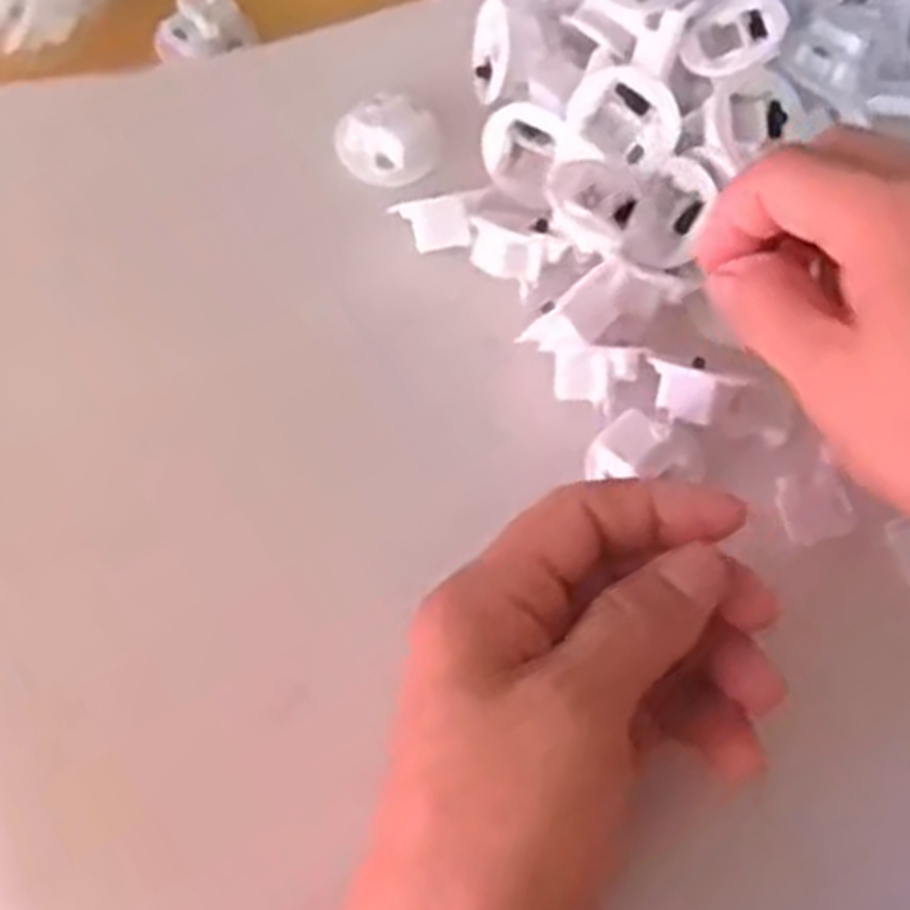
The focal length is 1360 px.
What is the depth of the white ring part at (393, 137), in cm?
42.2
